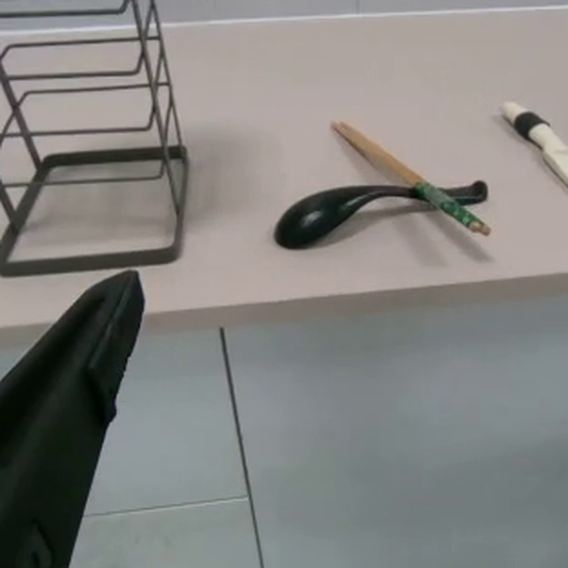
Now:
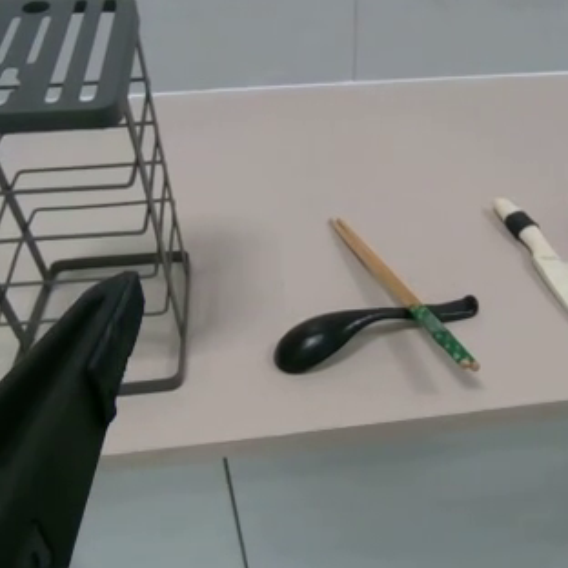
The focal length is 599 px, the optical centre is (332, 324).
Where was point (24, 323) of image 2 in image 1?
[16, 204]
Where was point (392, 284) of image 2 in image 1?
[397, 170]
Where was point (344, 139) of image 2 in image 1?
[348, 59]
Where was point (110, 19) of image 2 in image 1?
out of view
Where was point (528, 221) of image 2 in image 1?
[538, 120]
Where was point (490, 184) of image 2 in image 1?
[499, 95]
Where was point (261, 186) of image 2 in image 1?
[262, 97]
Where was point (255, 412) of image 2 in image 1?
[254, 281]
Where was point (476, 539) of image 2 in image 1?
[484, 451]
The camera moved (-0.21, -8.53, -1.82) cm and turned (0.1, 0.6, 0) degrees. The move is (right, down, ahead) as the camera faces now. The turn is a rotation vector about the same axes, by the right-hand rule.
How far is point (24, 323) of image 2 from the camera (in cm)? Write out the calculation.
Match in image 1: (16, 204)
Lens distortion: small
With the camera's turn undone = (16, 204) rotated by (-0.1, -0.6, 0) degrees = (8, 204)
Disparity in y = 204 - 323 = -119 px
Pixels from centre = 204 - 324 = -120 px
Depth = (focal length * move down - pixels from centre * move ahead) / disparity = (599 * (-8.53) - (-120) * (-1.82)) / (-119) = (-5109.47 - 218.4) / (-119) = -5327.87 / (-119) = 44.8 cm
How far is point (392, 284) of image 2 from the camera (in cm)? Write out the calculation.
Match in image 1: (397, 170)
Lens distortion: small
With the camera's turn undone = (397, 170) rotated by (-0.1, -0.6, 0) degrees = (391, 171)
Disparity in y = 171 - 284 = -113 px
Pixels from centre = 171 - 324 = -153 px
Depth = (focal length * move down - pixels from centre * move ahead) / disparity = (599 * (-8.53) - (-153) * (-1.82)) / (-113) = (-5109.47 - 278.46) / (-113) = -5387.93 / (-113) = 47.7 cm
